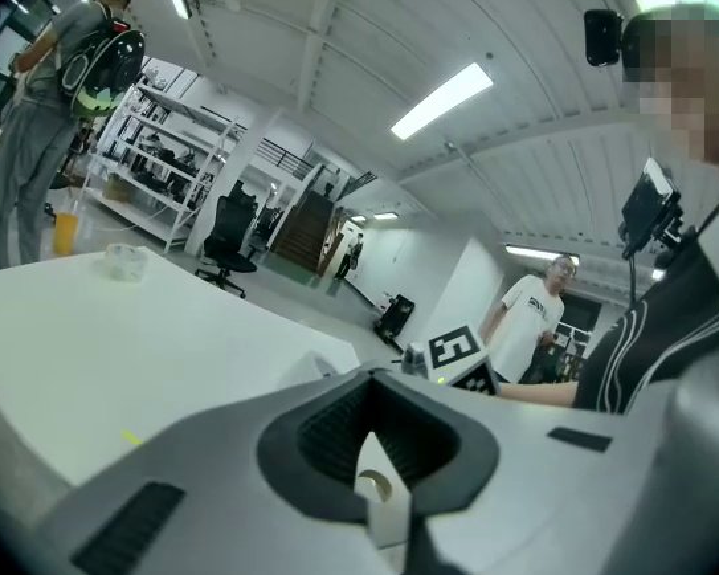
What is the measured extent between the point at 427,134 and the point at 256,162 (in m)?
5.951

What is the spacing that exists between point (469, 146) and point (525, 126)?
0.604m

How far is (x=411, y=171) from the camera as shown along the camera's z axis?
2.477 metres

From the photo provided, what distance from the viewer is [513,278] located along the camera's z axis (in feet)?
10.116

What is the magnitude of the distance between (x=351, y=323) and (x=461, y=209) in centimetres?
252.5

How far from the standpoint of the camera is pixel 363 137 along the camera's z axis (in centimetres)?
234.0

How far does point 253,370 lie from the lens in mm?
335

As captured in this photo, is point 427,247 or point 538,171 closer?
point 538,171

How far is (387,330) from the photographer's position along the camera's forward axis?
10.408ft

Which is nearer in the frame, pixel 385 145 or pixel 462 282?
pixel 385 145

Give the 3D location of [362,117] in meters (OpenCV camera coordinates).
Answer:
(0.000, -2.071, 1.958)

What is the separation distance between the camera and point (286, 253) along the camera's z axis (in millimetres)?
4349

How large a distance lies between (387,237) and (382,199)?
2.941 feet

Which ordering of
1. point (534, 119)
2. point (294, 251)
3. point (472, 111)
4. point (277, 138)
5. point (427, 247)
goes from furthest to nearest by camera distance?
point (277, 138)
point (294, 251)
point (427, 247)
point (472, 111)
point (534, 119)

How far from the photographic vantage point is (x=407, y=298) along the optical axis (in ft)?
10.719

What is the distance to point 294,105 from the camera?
206.7cm

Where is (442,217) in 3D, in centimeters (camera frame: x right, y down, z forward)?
(146.2, -122.1, 320.0)

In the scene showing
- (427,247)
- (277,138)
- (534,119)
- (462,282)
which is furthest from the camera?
(277,138)

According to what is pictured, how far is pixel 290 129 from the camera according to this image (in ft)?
17.454

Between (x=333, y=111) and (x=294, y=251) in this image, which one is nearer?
(x=333, y=111)

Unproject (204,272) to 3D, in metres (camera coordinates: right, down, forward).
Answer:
(-1.603, -0.136, 1.800)

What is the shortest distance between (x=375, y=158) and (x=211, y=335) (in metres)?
3.067

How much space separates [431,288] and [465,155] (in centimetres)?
188.3
